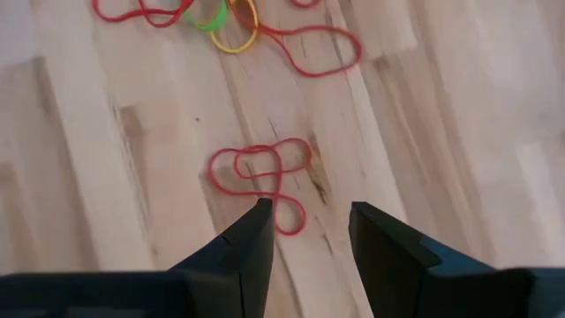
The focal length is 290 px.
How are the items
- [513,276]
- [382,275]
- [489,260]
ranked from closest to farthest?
[513,276] → [382,275] → [489,260]

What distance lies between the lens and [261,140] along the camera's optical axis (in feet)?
0.65

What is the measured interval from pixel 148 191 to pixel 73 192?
5.6cm

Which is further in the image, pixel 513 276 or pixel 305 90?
pixel 305 90

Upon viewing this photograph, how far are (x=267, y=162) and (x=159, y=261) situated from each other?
0.10 m

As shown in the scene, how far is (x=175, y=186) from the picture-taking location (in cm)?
20.0

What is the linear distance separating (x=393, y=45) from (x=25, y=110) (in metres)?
0.27

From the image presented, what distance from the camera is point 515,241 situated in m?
0.19

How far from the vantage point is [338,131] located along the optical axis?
197mm

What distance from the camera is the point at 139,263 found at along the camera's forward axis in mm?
199

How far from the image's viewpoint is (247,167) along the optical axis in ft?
0.65

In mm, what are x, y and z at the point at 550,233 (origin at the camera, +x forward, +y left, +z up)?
(187, -173, -49)

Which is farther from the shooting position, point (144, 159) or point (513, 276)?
point (144, 159)

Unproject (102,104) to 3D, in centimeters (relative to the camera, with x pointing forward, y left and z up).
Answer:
(20.6, 13.4, 4.0)

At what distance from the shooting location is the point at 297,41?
20.1 cm

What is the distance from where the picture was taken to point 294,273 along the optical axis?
0.19 metres

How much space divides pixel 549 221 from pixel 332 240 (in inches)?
5.65

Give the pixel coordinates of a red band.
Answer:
(261, 179)
